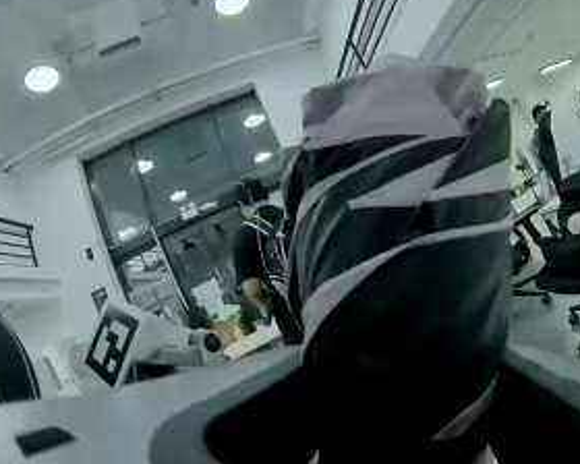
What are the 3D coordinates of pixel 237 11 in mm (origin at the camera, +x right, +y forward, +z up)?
(-1000, 4233, 3232)

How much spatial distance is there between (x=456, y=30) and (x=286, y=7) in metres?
3.18

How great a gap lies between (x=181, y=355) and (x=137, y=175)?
595.7cm

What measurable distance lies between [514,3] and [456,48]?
3.011 feet

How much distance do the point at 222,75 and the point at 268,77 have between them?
2.647 ft

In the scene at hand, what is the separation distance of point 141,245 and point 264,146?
2.63m

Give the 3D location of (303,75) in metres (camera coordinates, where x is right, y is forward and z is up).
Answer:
(0.117, 5.350, 2.808)

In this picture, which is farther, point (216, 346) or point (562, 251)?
point (562, 251)

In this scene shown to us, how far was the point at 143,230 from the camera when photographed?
213.48 inches

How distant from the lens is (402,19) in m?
2.50

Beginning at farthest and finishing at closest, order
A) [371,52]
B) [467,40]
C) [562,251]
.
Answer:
[371,52] > [467,40] > [562,251]

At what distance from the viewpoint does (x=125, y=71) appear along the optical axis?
4.75m

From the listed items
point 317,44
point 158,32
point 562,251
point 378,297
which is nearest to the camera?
point 378,297

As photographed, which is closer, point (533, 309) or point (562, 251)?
point (562, 251)

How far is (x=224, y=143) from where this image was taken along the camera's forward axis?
550.2 centimetres

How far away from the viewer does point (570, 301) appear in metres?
1.38

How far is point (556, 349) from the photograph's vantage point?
1159 mm

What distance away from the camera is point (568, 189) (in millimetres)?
1033

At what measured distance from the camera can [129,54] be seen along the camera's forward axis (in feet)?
14.68

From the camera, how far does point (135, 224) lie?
544.3 centimetres

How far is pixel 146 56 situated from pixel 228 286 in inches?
151.24

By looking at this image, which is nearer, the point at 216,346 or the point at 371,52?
the point at 216,346

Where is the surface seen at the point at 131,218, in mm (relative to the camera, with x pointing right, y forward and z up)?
(-2701, 5453, 186)
